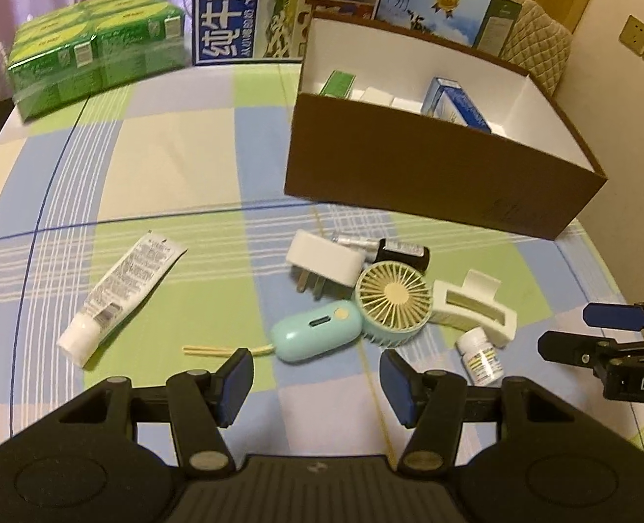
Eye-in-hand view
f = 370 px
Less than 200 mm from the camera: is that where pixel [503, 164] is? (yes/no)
No.
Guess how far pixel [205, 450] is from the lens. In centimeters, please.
6.3 cm.
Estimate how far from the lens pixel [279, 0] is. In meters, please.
0.425 m.
